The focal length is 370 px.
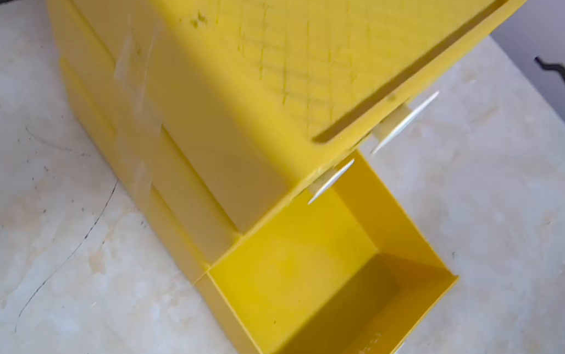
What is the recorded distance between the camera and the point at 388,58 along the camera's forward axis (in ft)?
0.58

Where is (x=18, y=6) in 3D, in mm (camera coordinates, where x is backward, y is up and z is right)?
(-349, 166, -274)

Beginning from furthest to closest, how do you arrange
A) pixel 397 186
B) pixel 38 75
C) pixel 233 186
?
pixel 397 186
pixel 38 75
pixel 233 186

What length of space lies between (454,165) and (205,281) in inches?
13.98

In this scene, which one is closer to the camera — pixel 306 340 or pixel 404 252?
pixel 306 340

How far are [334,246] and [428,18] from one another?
0.766 feet

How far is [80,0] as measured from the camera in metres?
0.18

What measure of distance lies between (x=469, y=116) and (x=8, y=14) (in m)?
0.56

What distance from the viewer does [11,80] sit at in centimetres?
31.6

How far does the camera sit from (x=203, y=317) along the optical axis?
308mm

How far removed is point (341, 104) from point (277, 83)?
2.7 centimetres

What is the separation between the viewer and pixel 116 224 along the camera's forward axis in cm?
30.7

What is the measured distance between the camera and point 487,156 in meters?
0.53

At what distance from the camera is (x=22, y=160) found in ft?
0.96

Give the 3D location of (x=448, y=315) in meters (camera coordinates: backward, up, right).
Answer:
(-0.413, -0.136, 0.166)

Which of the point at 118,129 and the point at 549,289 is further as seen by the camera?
the point at 549,289

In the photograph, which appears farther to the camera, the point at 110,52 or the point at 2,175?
the point at 2,175

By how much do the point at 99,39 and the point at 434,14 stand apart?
0.551ft

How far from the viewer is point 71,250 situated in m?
0.28

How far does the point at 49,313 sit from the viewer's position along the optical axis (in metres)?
0.26

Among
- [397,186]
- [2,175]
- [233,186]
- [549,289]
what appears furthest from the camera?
[549,289]

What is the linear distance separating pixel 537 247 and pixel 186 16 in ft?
1.67

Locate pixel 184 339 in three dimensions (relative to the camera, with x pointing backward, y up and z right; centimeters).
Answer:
(-29.4, -12.9, -8.4)
